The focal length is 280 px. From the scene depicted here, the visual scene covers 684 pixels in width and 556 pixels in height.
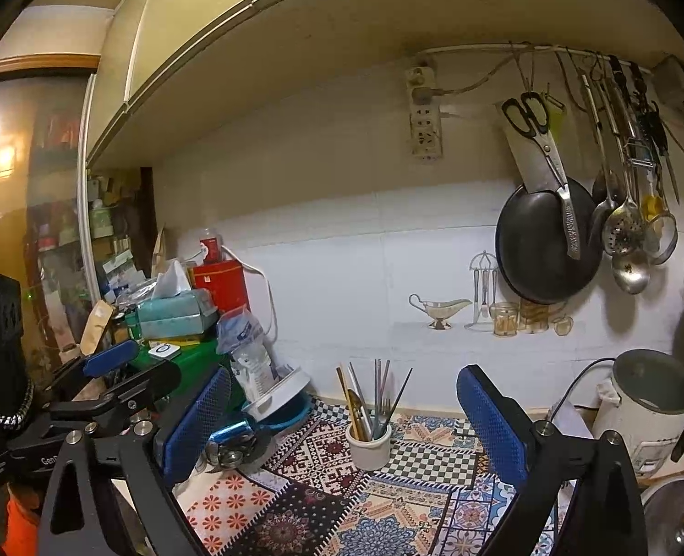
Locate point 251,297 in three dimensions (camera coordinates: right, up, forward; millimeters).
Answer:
(-257, -53, 770)

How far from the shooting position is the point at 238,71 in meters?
0.414

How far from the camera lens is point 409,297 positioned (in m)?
0.586

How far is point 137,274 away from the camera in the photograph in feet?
2.815

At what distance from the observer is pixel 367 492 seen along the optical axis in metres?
0.429

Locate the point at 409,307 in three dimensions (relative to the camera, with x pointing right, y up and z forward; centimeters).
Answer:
(14.5, -6.2, 59.1)

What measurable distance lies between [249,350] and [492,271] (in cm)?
56.7

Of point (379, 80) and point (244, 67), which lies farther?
point (379, 80)

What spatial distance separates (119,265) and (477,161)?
3.674 feet

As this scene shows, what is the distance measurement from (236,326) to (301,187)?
0.367 meters

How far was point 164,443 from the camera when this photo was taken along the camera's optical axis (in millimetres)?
61

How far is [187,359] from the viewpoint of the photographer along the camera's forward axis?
1.831ft

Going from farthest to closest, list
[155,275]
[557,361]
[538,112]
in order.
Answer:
[155,275], [557,361], [538,112]

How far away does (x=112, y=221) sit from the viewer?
29.22 inches

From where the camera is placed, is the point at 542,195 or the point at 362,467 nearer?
the point at 542,195

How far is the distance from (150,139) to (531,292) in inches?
39.23

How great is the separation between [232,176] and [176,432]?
29.96 inches

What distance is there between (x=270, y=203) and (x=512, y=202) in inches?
21.41

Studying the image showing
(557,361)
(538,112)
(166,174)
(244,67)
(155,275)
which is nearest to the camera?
(538,112)

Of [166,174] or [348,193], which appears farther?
[166,174]

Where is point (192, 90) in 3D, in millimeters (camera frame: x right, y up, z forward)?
(-308, 392, 426)

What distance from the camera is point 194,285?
0.717 metres

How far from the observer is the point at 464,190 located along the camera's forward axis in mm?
489
